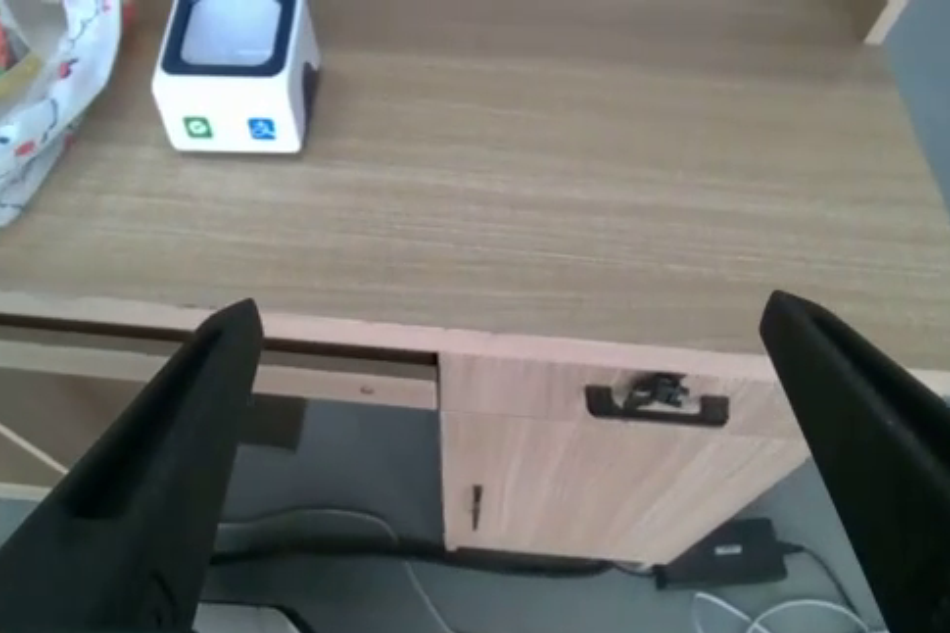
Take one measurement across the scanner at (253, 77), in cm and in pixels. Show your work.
True size ≈ 11.2 cm
Opposite edges: (153, 77), (316, 77)
Size in pixels = 316 − 153 = 163 px
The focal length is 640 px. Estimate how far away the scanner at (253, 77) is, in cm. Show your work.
Depth = focal length × true size / size in pixels = 640 × 11.2 / 163 = 44.0 cm
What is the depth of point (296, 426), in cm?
111.2
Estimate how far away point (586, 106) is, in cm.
50.2
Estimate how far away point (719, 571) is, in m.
1.00
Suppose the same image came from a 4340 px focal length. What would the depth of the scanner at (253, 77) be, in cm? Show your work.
Depth = focal length × true size / size in pixels = 4340 × 11.2 / 163 = 298.2 cm
